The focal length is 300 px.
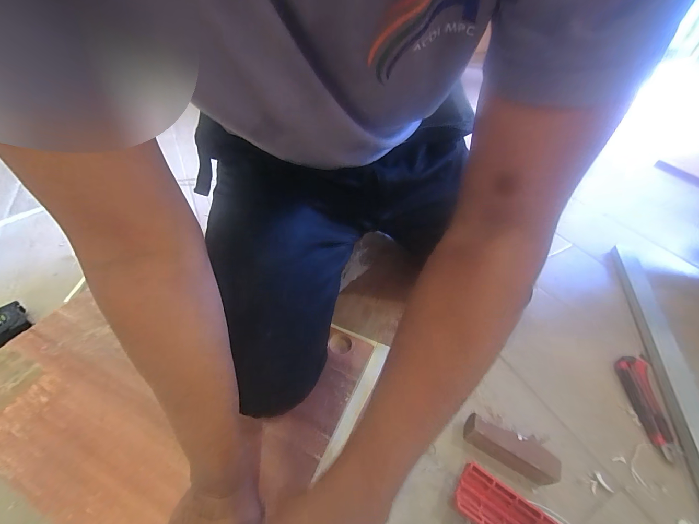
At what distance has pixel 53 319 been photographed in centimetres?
48.0

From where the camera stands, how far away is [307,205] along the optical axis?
1.233 feet

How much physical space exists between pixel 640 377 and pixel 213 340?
643 millimetres

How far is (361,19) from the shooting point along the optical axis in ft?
0.545

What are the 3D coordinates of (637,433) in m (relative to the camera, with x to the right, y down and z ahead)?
(0.418, 0.250, 0.429)

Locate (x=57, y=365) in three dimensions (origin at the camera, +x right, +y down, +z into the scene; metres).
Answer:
(-0.416, 0.148, 0.422)

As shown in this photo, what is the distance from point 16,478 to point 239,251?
0.354 m

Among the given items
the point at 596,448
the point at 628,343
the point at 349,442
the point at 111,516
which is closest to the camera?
the point at 349,442

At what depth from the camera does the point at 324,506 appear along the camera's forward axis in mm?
210

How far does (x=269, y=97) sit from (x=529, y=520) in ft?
1.643

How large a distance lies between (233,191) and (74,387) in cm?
35.0

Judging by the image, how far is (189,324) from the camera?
240mm

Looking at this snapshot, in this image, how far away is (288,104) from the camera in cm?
21.5

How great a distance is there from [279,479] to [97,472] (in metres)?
0.208

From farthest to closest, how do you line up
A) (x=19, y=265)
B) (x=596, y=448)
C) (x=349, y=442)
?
(x=19, y=265) > (x=596, y=448) > (x=349, y=442)

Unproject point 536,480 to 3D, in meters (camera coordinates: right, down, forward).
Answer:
(0.236, 0.276, 0.374)

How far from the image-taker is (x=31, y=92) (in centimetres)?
107.9

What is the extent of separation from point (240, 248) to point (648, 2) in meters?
0.338

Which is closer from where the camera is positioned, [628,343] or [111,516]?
[111,516]

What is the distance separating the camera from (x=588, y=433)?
16.92 inches

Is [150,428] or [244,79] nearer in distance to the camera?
[244,79]

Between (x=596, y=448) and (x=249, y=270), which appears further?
(x=596, y=448)

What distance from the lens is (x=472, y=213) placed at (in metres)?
0.230
